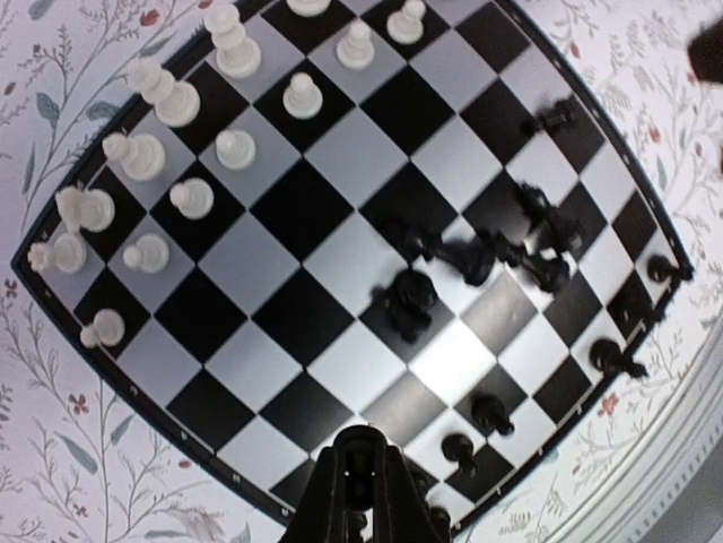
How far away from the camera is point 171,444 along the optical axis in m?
0.159

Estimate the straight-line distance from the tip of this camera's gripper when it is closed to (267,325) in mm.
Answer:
79

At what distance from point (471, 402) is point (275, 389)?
0.092m

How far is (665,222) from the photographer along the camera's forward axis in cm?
18.0

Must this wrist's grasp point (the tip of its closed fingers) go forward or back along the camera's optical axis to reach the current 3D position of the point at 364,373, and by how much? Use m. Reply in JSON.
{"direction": "forward", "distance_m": 0.070}

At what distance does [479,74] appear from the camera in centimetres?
15.8

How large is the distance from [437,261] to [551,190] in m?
0.068

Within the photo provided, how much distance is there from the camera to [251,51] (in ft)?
0.447

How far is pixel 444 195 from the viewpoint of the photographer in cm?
16.1

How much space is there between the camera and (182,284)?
0.495ft

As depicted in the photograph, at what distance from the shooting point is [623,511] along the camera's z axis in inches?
8.74

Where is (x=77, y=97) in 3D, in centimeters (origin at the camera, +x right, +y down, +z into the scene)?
(-14.6, -8.7, 15.0)

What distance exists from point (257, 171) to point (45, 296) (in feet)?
0.400

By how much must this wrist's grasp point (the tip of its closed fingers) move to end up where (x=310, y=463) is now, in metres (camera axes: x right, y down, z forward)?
(-0.023, 0.042, 0.072)

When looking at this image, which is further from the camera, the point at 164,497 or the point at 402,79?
the point at 164,497

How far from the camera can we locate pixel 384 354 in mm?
164

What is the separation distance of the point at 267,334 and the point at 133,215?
7.8 centimetres

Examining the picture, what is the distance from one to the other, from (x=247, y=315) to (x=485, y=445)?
0.134 m

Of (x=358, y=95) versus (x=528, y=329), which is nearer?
(x=358, y=95)

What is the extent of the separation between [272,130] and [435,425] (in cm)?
15.2

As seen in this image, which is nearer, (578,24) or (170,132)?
(170,132)

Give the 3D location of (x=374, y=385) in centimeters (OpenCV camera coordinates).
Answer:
(0.7, 5.3, 16.5)

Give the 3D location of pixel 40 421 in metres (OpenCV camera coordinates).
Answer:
(-0.190, 0.093, 0.163)

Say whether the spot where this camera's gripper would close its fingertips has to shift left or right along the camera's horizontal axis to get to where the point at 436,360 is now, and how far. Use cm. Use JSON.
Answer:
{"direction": "right", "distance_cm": 3.5}

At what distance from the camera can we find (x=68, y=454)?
0.547ft
